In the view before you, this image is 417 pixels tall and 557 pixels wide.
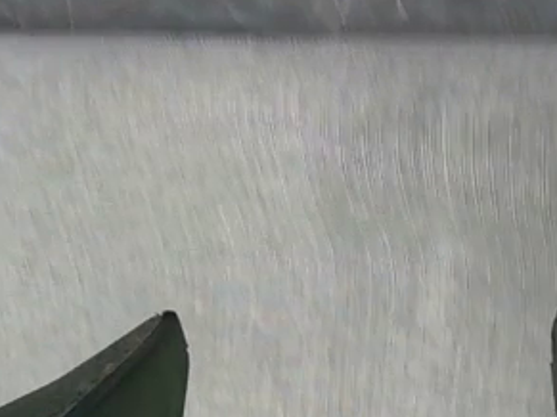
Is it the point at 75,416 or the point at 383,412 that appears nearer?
the point at 75,416

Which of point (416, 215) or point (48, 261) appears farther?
point (48, 261)

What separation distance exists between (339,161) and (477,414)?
0.073 metres

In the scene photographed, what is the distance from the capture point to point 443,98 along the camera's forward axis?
199 millimetres

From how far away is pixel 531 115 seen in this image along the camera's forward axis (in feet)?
0.613

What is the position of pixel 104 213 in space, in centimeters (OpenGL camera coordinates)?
(-5.3, -0.2, -26.4)

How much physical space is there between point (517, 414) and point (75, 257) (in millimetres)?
149

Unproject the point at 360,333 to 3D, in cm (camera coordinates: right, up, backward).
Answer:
(2.2, -3.3, -21.6)

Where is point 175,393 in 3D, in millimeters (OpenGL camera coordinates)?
(-17, -31, -141)

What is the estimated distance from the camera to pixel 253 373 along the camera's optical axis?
236 mm

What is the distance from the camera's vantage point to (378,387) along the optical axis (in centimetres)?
21.4

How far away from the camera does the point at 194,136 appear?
24.3cm

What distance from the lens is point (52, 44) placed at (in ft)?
0.894

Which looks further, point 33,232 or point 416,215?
point 33,232

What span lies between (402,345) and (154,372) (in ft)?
0.318

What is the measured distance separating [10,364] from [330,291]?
13.1cm

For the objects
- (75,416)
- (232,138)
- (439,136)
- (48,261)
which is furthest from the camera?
(48,261)

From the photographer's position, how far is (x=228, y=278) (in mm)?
239

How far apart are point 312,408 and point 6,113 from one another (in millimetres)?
144

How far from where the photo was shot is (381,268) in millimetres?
211

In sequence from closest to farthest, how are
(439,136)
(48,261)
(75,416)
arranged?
(75,416) → (439,136) → (48,261)

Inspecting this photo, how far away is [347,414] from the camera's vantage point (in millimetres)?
219

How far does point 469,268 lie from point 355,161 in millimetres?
41
